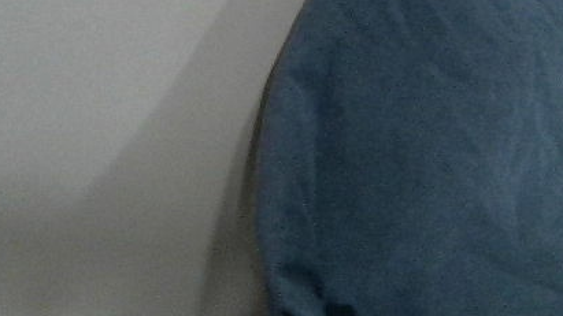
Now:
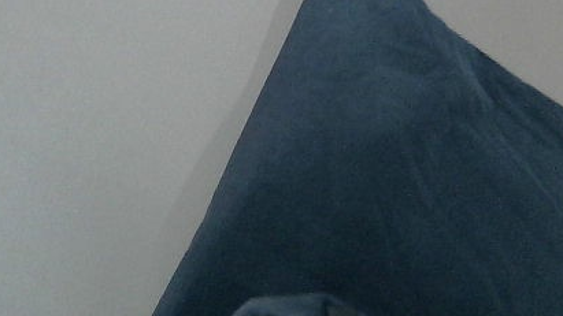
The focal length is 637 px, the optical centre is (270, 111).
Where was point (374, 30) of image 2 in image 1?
out of view
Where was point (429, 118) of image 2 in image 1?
out of view
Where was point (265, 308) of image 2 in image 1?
moved
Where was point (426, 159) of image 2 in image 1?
out of view
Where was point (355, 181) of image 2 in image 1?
out of view
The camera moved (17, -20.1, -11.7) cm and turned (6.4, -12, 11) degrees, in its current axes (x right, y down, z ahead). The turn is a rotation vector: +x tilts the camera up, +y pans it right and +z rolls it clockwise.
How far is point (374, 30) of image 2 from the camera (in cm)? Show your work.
Match in image 1: out of view, so can't triangulate
Depth by eye: about 33.6 cm
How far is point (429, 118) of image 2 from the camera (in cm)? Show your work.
Match in image 1: out of view, so can't triangulate
Depth by eye: about 32.6 cm
